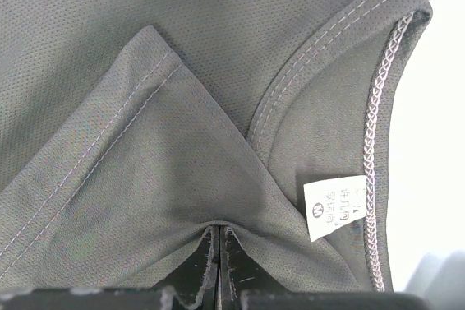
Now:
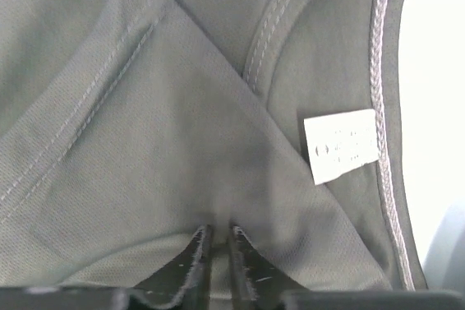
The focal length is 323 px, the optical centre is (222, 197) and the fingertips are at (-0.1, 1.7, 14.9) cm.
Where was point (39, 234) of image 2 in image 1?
[43, 281]
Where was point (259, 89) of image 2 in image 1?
[262, 147]
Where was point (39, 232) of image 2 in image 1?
[43, 278]
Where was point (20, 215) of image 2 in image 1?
[23, 264]
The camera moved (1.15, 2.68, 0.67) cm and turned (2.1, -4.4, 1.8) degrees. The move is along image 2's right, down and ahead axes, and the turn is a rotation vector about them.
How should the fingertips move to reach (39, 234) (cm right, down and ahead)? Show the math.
In image 1: (43, 281)
Lens distortion: small
Corrected for the turn = (43, 281) rotated by (-2.1, 4.4, -1.8) degrees = (75, 295)
Disparity in y = 295 - 234 = 61 px
Pixels from centre = 295 - 197 = 98 px
Depth = (focal length * move down - pixels from centre * move ahead) / disparity = (323 * 2.68 - 98 * 0.67) / 61 = (865.64 - 65.66) / 61 = 799.98 / 61 = 13.1 cm
Right of the camera = (x - centre x) * depth / focal length = (39 - 222) * 13.1 / 323 = -7.4 cm
Down from the camera = (y - centre y) * depth / focal length = (234 - 197) * 13.1 / 323 = 1.5 cm
From the fingertips = (right, down, depth) - fingertips = (-7.4, 1.5, 13.1) - (-0.1, 1.7, 14.9) = (-7.3, -0.2, -1.8) cm
Would closing now pinch that exact spot? no
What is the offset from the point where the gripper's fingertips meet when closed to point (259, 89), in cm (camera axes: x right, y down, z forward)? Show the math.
In image 1: (262, 147)
Lens distortion: small
Corrected for the turn = (262, 147) rotated by (-2.1, 4.4, -1.8) degrees = (286, 157)
Disparity in y = 157 - 89 = 68 px
Pixels from centre = 157 - 197 = -40 px
Depth = (focal length * move down - pixels from centre * move ahead) / disparity = (323 * 2.68 - (-40) * 0.67) / 68 = (865.64 - (-26.8)) / 68 = 892.44 / 68 = 13.1 cm
Right of the camera = (x - centre x) * depth / focal length = (259 - 222) * 13.1 / 323 = 1.5 cm
Down from the camera = (y - centre y) * depth / focal length = (89 - 197) * 13.1 / 323 = -4.4 cm
From the fingertips = (right, down, depth) - fingertips = (1.5, -4.4, 13.1) - (-0.1, 1.7, 14.9) = (1.6, -6.1, -1.8) cm
Would closing now pinch that exact spot? no
